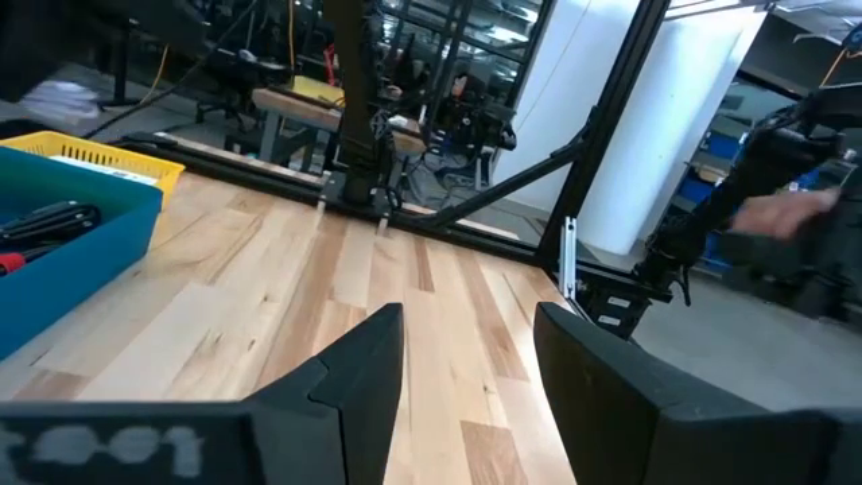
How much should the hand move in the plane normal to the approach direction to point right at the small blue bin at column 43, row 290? Left 27.3 cm; down 7.1 cm.
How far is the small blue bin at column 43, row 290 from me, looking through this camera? 29.0 cm.
